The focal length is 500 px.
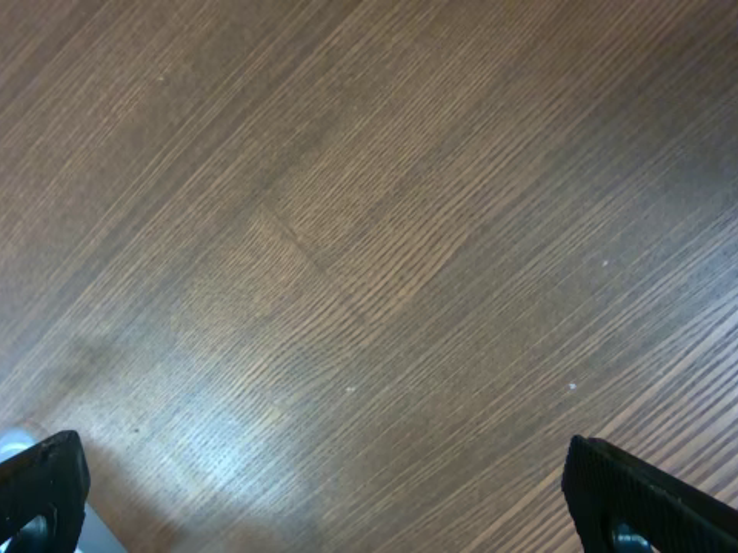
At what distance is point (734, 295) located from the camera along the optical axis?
26.5 cm

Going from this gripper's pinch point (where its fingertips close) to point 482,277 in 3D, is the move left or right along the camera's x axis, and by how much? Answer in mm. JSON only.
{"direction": "right", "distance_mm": 68}

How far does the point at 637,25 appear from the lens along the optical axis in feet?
0.889

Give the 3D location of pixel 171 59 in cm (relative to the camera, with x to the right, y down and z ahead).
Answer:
(-12.4, -13.6, 30.3)

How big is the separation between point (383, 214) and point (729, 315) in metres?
0.186

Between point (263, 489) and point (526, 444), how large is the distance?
0.154m

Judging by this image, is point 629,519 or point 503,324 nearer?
point 629,519

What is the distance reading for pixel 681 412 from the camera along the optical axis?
0.268 m

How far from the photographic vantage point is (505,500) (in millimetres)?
278

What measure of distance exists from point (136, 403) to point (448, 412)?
19.2cm

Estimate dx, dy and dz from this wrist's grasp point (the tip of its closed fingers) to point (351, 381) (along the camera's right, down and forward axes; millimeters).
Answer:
(-5, 26, 193)

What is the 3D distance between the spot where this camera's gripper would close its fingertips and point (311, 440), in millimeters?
207

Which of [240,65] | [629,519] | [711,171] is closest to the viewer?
[629,519]

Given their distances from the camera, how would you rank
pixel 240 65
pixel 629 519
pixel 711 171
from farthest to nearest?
pixel 240 65 > pixel 711 171 > pixel 629 519

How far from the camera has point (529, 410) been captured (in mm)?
277

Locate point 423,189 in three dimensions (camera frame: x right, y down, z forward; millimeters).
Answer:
(30, -49, 284)

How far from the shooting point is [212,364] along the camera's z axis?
0.979 ft

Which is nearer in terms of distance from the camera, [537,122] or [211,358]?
[537,122]

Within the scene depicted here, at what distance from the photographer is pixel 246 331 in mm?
296

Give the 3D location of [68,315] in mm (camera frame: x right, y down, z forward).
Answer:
(-195, 25, 311)

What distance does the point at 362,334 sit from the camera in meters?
0.287

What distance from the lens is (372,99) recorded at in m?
0.287

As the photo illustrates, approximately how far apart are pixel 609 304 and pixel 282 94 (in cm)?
21.9

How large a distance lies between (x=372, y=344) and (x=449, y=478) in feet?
0.281

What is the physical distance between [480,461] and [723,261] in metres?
0.164

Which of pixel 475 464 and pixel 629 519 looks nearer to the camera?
pixel 629 519

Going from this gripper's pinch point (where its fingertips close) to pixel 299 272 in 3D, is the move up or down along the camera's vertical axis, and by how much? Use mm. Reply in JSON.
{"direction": "up", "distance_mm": 37}
